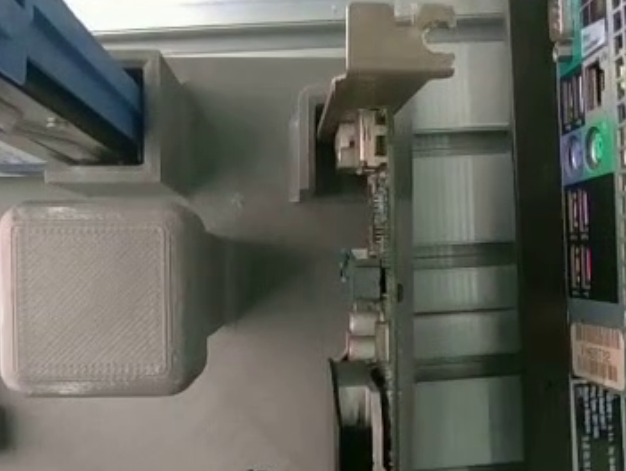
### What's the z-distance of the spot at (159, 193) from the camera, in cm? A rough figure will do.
I'd say 23 cm.

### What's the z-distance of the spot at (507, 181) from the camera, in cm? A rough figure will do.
The depth is 25 cm.

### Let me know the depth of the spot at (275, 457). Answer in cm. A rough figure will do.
It's roughly 24 cm from the lens.

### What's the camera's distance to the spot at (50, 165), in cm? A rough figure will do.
Estimated at 20 cm.

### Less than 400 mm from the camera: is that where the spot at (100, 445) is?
yes

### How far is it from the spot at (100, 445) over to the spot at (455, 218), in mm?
Roughly 147 mm.

